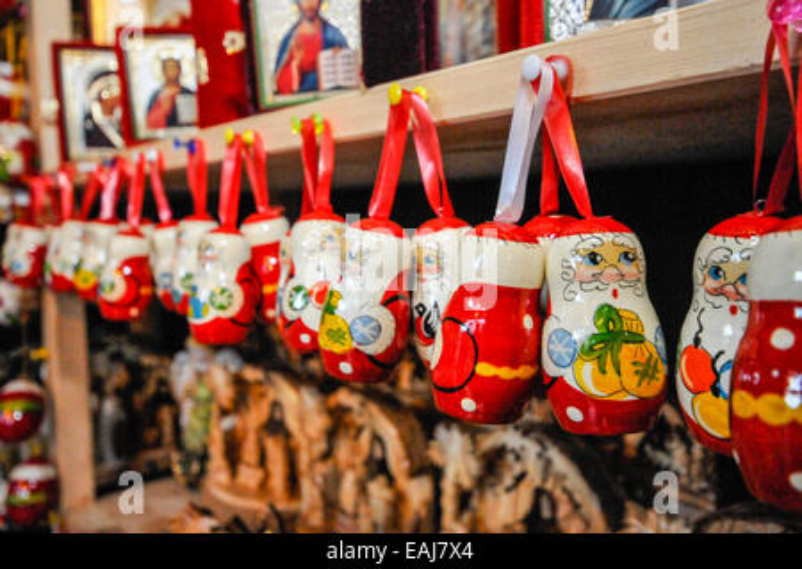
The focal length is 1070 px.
<question>Let me know the depth of the painted wooden ornament at 498,288.</question>
<answer>~338 millimeters.</answer>
<question>In this image, which is closer: the point at 763,302 or the red satin ribbon at 549,152?</question>
<answer>The point at 763,302.</answer>
<question>Give the depth of the point at 706,213 relative to the camera.</question>
<answer>~487 millimeters.</answer>
<question>please estimate depth for the point at 688,218</question>
<answer>~495 millimeters.</answer>
